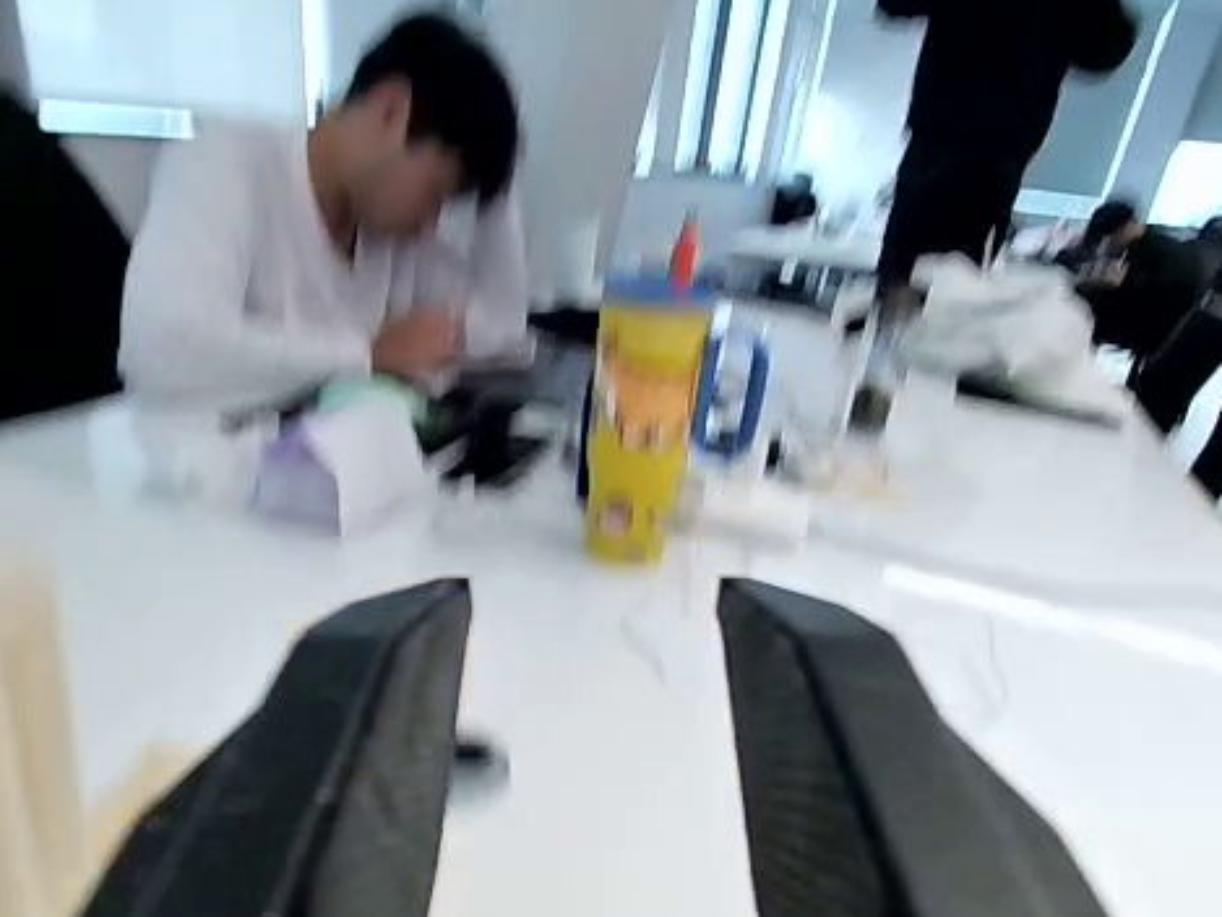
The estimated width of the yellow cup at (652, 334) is 7.3 cm.
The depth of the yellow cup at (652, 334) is 55.3 cm.
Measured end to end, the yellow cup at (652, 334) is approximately 20.3 cm.
